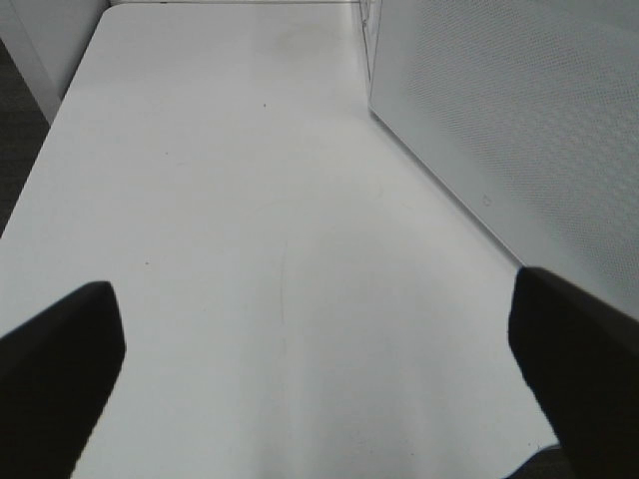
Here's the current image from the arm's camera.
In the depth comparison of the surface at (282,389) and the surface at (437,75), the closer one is the surface at (282,389).
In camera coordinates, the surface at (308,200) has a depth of 0.48 m.
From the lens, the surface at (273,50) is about 0.64 m away.
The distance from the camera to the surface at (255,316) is 0.40 m.
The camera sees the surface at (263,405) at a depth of 0.36 m.
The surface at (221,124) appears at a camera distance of 0.55 m.
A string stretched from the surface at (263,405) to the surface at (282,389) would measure 0.02 m.
